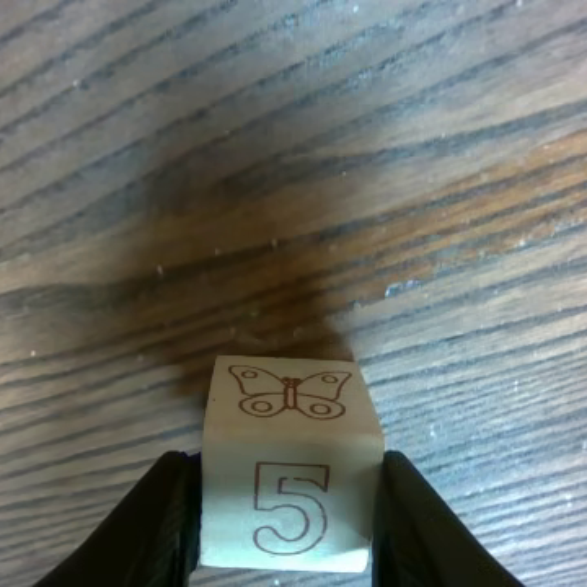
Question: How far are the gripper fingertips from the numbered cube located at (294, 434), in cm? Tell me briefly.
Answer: From the end effector fingertips to the numbered cube located at (294, 434) it is 1.3 cm.

